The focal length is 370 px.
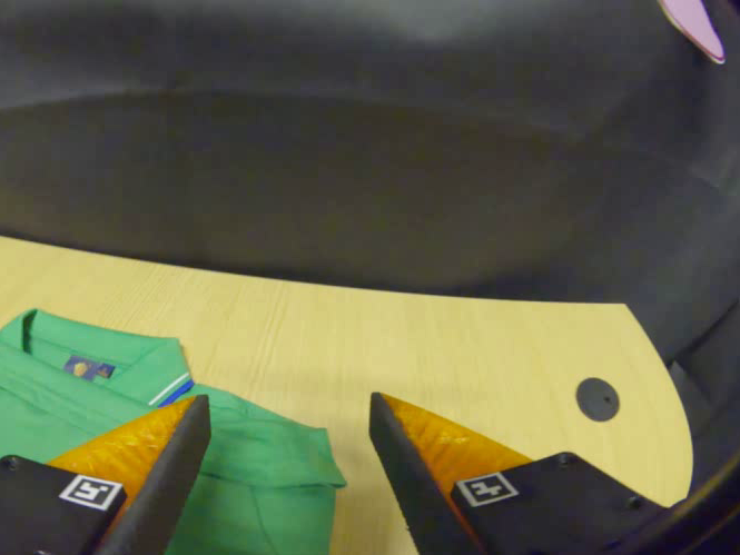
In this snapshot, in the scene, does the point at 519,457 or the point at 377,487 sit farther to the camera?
the point at 377,487

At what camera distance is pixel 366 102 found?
22.5cm

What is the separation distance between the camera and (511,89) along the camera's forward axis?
221 mm

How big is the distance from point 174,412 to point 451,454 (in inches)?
4.14

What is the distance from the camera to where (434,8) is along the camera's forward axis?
0.583ft

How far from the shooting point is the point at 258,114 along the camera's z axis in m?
0.223

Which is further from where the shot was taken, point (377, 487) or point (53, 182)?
point (53, 182)

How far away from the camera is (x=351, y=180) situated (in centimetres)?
26.8

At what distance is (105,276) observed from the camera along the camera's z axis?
27.0 centimetres

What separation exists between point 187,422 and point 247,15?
0.903 ft

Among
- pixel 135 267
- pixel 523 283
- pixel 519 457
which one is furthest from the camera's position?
pixel 523 283

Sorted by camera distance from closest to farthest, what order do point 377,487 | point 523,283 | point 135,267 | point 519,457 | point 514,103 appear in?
point 519,457
point 377,487
point 514,103
point 135,267
point 523,283

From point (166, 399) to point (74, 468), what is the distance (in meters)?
0.140

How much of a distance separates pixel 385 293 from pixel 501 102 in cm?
21.3

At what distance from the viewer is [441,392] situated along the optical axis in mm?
249

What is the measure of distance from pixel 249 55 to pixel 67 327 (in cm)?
28.0

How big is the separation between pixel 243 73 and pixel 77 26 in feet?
0.554

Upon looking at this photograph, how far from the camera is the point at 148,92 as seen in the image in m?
0.197

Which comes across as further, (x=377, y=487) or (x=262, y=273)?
(x=262, y=273)

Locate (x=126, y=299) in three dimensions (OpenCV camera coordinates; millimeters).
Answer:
(-208, 26, 255)

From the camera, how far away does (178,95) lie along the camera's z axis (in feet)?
0.666

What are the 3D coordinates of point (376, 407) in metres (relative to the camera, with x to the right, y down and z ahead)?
(0.005, 0.063, 0.143)

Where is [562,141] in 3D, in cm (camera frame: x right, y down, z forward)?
(17.2, -12.1, 25.0)
